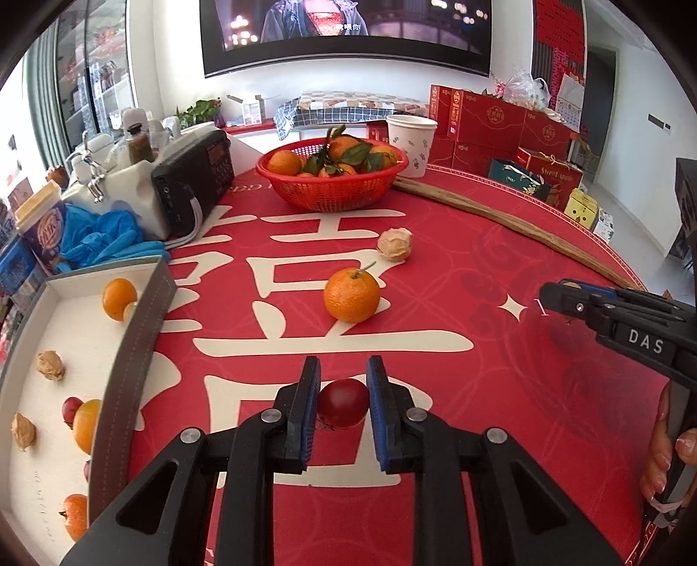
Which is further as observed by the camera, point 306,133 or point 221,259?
point 306,133

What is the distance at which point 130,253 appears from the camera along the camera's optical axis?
0.654ft

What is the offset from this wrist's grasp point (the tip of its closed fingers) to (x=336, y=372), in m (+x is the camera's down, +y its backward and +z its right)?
(0.008, -0.020, -0.003)

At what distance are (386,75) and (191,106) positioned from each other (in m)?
1.308

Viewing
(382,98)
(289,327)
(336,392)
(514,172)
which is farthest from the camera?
(382,98)

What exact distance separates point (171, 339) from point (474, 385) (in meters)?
0.205

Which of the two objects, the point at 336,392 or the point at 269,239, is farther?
the point at 269,239

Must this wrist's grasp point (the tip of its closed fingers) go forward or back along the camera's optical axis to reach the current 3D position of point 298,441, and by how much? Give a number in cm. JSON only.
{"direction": "back", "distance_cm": 6.2}

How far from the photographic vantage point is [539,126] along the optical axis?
3.059 feet

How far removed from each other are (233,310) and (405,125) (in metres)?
0.299

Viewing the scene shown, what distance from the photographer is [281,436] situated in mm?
72

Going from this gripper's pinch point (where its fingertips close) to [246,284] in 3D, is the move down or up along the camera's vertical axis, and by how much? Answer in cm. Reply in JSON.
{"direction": "up", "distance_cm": 4.6}

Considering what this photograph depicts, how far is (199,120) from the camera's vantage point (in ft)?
4.198

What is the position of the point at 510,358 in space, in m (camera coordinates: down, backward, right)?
(0.040, -0.150, 0.113)

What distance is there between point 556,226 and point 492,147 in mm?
1147

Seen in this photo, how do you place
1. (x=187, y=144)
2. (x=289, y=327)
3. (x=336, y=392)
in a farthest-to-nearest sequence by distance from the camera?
(x=187, y=144) > (x=289, y=327) > (x=336, y=392)

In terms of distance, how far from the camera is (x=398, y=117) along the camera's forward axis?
317 millimetres

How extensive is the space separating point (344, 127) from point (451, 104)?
49.40 inches

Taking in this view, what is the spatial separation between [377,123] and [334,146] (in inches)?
50.84

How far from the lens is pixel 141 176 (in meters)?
0.191

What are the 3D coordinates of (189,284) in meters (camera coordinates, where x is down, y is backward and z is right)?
(-0.011, -0.203, -0.130)

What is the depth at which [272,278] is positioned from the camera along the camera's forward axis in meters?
0.205

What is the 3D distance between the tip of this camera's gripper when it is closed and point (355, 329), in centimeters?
4.3

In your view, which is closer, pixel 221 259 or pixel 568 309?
pixel 568 309

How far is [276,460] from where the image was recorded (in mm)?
63

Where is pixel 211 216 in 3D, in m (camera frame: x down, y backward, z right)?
(-0.097, -0.282, -0.155)

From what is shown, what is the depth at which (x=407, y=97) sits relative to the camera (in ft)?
4.472
